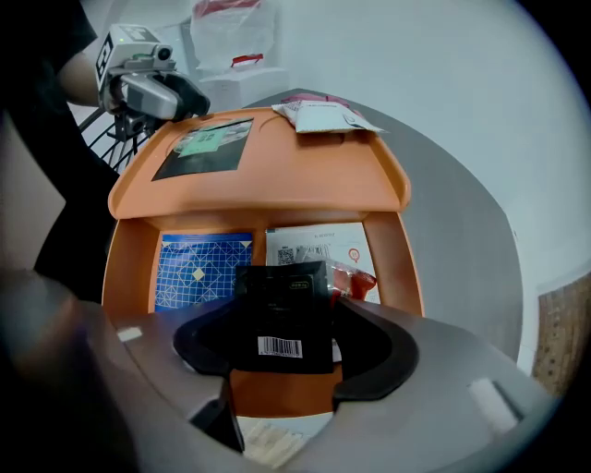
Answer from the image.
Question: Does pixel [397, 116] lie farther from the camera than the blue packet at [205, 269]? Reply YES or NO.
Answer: YES

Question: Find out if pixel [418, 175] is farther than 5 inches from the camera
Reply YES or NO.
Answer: YES

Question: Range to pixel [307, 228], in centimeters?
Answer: approx. 13.7 centimeters

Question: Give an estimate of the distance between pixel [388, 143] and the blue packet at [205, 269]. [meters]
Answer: approx. 0.395 meters

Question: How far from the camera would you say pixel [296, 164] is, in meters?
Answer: approx. 0.091 meters

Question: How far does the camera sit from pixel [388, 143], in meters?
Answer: approx. 0.250 meters

